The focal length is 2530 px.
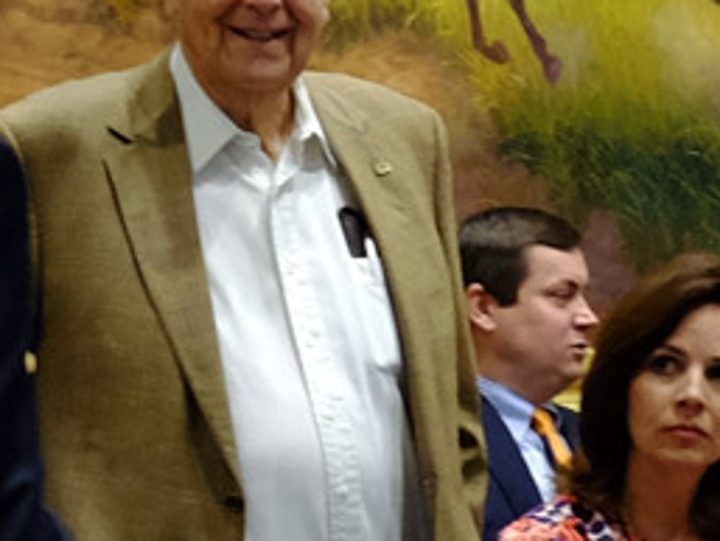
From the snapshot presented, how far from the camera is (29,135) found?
11.7 ft

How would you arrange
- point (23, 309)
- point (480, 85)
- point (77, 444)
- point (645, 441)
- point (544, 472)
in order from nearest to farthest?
point (23, 309)
point (77, 444)
point (645, 441)
point (544, 472)
point (480, 85)

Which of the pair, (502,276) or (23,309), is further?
(502,276)

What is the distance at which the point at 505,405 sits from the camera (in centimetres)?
562

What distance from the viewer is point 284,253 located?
3.61 meters

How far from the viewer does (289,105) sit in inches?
147

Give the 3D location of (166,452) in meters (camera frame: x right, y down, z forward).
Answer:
(-0.26, 0.25, 3.45)

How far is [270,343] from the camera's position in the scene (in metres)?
3.56

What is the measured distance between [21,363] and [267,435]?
884mm

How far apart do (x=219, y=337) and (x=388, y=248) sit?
11.4 inches

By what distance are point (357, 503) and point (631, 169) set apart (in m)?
3.87

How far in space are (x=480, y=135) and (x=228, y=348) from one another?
358 centimetres

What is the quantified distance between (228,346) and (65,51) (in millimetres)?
3167

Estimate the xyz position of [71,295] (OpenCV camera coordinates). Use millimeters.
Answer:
(-394, 34, 3504)

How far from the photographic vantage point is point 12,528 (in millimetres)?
2601

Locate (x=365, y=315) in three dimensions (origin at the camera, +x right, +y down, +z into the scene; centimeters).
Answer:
(1, 6, 360)

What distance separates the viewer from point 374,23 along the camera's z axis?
22.8 ft

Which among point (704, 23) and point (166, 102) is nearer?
point (166, 102)

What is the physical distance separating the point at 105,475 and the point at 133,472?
4 centimetres

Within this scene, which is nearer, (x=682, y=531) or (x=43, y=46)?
(x=682, y=531)

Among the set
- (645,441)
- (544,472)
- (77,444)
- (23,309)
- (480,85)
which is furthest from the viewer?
(480,85)

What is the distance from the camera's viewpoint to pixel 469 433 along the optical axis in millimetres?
3769

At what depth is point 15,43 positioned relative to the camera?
21.4ft
